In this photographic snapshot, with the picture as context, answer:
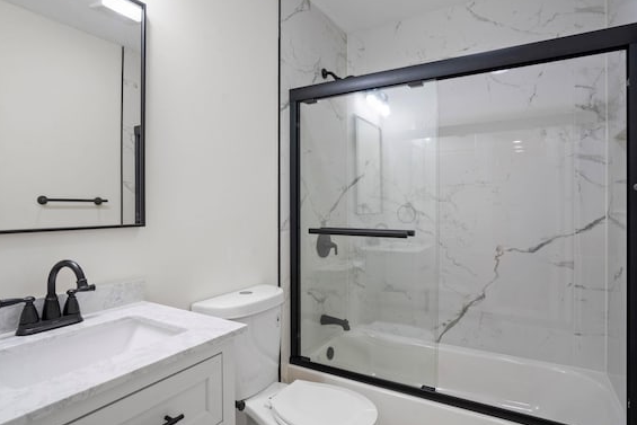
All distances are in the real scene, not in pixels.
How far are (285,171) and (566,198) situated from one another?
1607 millimetres

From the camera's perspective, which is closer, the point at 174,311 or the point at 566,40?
the point at 174,311

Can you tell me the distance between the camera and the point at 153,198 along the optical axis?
4.44ft

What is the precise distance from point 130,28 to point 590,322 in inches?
103

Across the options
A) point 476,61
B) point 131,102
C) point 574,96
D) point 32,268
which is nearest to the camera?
point 32,268

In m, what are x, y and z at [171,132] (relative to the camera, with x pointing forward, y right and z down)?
(1.42, -0.59, -0.32)

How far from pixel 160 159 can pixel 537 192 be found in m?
2.05

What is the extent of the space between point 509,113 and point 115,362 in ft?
7.62

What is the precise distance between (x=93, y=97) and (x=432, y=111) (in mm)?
1482

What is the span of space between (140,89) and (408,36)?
6.47ft

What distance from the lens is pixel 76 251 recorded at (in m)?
1.12

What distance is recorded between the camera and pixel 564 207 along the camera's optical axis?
2.07m

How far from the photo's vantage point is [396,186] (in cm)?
200

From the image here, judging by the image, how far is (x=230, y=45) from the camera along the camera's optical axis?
1701mm

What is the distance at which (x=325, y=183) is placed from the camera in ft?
7.06

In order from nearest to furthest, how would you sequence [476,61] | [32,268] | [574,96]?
[32,268] → [476,61] → [574,96]

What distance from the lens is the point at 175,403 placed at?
85 centimetres

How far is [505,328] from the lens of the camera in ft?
7.26

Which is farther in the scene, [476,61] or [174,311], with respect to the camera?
[476,61]

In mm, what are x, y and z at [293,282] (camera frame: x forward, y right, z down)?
(2099, -147, 409)

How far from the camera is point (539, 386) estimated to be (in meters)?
2.00

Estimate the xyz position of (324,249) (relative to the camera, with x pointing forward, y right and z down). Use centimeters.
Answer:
(212, 3, 22)

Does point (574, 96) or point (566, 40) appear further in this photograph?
point (574, 96)
